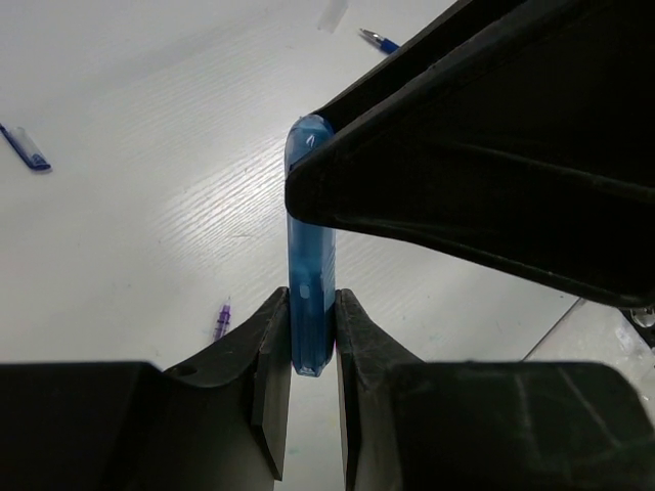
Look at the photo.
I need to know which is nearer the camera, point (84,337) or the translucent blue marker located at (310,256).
translucent blue marker located at (310,256)

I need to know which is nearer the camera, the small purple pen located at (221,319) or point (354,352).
point (354,352)

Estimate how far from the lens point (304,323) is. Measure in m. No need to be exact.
0.12

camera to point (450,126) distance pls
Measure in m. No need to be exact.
0.07

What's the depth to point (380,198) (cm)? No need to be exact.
8

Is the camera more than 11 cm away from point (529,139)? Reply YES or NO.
NO.

